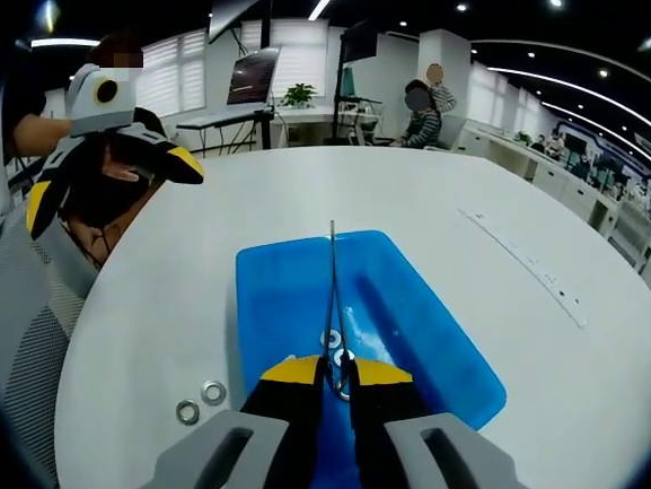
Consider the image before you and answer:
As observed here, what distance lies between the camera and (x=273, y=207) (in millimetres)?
349

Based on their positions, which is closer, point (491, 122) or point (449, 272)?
point (449, 272)

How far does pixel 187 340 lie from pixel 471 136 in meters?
3.516

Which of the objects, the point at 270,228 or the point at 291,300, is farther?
the point at 270,228

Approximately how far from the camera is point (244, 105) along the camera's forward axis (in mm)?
743

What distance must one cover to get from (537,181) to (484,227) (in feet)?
7.732

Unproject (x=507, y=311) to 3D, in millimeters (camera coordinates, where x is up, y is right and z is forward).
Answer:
(-68, 186, 186)

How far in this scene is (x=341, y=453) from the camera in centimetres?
9.9

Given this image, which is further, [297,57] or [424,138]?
[297,57]

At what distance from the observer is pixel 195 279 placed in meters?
0.219

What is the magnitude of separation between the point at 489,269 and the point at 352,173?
0.340m

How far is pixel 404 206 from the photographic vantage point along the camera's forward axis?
0.368 m

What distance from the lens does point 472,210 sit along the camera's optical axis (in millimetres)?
376

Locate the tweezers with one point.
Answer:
(334, 281)

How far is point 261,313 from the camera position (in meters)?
0.188

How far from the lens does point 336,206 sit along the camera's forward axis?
35.7 cm

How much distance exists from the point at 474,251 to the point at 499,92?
590.8cm

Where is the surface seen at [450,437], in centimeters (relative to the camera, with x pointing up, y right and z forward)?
(-5.2, 3.3, 4.2)
